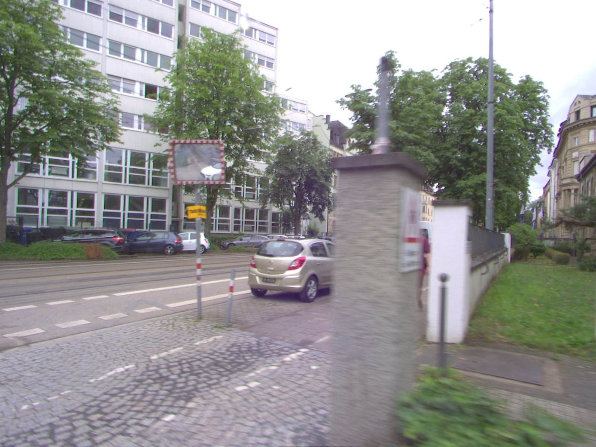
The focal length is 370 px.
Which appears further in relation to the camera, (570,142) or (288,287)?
(570,142)

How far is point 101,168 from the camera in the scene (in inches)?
1215

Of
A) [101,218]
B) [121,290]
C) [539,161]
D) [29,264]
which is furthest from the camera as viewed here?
[101,218]

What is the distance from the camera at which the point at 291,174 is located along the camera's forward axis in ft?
118

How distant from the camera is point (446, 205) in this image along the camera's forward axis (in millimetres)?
4879

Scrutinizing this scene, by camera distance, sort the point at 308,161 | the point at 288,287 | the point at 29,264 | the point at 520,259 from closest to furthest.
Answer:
the point at 288,287, the point at 29,264, the point at 520,259, the point at 308,161

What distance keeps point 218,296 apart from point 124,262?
32.5ft

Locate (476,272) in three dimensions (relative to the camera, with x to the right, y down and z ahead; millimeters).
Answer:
(3267, 862, 6497)

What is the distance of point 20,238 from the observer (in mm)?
22308

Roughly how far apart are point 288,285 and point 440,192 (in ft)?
86.8

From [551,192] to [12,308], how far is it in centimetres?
8724

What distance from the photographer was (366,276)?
7402 mm

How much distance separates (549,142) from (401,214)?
33410 mm

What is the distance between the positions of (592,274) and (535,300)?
996 centimetres

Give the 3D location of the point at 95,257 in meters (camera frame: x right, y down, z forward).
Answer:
(-10.00, 1.61, 18.65)

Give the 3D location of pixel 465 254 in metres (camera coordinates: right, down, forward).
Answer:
(2.25, 0.40, 4.78)

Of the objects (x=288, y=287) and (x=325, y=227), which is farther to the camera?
(x=325, y=227)

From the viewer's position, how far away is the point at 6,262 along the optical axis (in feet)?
51.0

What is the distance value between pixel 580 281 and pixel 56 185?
33386mm

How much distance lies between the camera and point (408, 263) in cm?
229

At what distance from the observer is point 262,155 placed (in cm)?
3075

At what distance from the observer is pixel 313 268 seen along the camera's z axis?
8.71m

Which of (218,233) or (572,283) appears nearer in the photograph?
(572,283)
